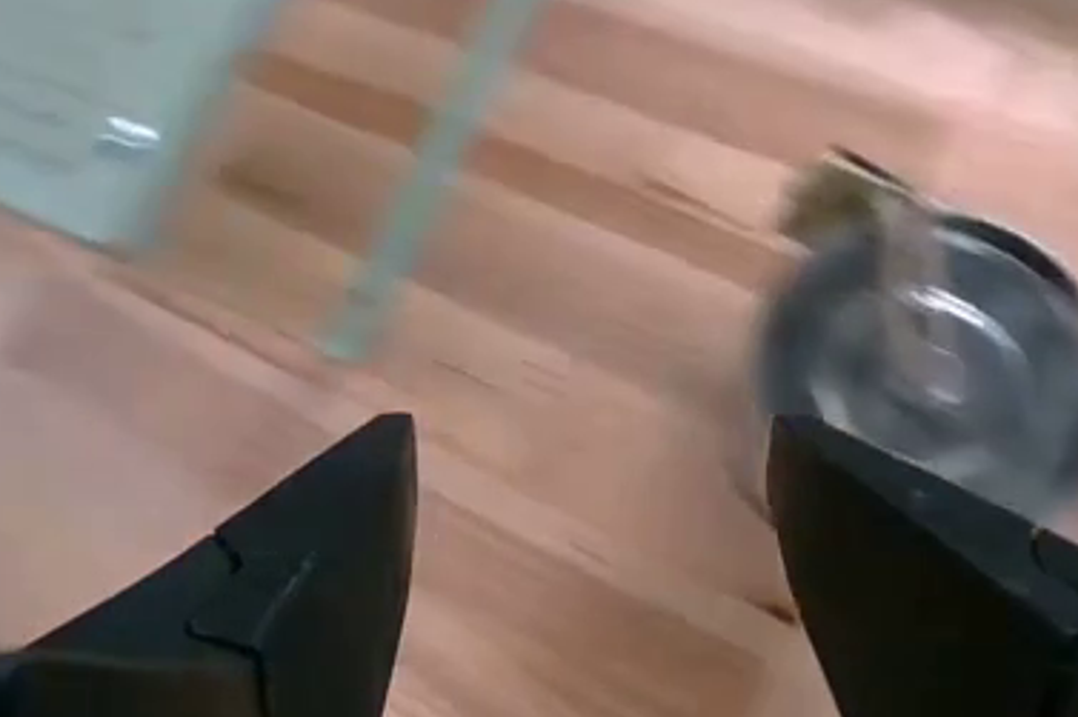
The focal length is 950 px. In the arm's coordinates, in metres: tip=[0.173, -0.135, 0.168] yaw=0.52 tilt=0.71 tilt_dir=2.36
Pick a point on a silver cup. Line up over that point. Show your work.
Silver cup: pixel (933, 367)
Where the gripper would land: (676, 540)
Error right in the picture ≈ 0.062 m
Error up in the picture ≈ 0.031 m
Picture right, in the arm's axes = (cos(yaw), sin(yaw)) = (cos(0.52), sin(0.52)) = (0.868, 0.497)
Picture up, in the arm's axes = (-sin(yaw), cos(yaw)) = (-0.497, 0.868)
Move = error right × picture right + error up × picture up = 0.062 × (0.868, 0.497) + 0.031 × (-0.497, 0.868) = (0.038, 0.058) m
Goal = tip + move = (0.173, -0.135) + (0.038, 0.058) = (0.211, -0.077) m
Distance to move = √(0.038² + 0.058²) = 0.069 m
Lined up to begin with (within 0.02 m)? 0.069 ≥ 0.02, so no
